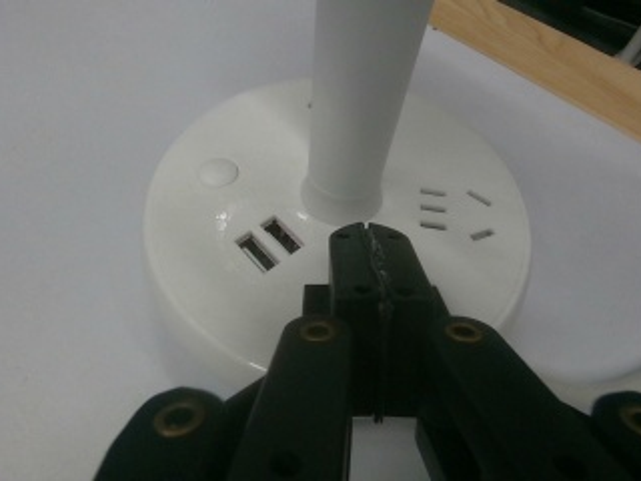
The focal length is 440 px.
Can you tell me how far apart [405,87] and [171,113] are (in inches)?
5.02

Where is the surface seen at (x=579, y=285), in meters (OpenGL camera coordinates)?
(0.093, -0.016, -0.155)

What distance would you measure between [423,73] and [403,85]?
0.138 meters

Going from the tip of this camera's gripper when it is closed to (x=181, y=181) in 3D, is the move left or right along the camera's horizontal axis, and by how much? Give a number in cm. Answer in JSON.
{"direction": "left", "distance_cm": 5.1}

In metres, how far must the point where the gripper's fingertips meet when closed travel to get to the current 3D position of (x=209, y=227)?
0.043

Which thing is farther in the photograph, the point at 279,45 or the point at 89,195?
the point at 279,45

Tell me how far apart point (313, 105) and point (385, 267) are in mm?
42

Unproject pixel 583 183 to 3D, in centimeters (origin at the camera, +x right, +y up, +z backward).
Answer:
(11.2, 2.4, -18.3)

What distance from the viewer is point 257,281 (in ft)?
0.369

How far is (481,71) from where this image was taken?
0.731 feet

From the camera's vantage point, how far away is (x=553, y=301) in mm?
150

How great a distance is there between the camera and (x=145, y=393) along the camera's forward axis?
12.4cm

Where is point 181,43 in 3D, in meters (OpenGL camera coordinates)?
(-0.070, 0.099, -0.218)

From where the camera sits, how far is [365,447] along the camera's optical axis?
0.390 feet

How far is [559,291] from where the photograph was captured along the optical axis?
0.501 ft

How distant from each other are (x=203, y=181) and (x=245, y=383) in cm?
6.1

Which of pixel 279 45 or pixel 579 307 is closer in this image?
pixel 579 307

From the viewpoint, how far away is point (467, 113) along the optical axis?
20.3cm

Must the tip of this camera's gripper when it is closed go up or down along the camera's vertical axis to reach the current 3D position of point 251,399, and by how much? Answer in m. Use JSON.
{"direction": "down", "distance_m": 0.017}

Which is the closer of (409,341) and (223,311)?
(409,341)

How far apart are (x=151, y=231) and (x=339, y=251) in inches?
2.26

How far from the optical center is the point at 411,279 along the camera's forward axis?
0.083 meters

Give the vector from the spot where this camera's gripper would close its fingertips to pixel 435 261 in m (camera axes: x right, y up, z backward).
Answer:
(0.022, 0.003, -0.006)

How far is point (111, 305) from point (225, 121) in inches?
2.76

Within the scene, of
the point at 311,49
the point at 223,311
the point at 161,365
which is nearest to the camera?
the point at 223,311

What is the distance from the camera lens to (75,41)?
213 mm

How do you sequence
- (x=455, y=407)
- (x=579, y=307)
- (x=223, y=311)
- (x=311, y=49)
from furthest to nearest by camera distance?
(x=311, y=49)
(x=579, y=307)
(x=223, y=311)
(x=455, y=407)
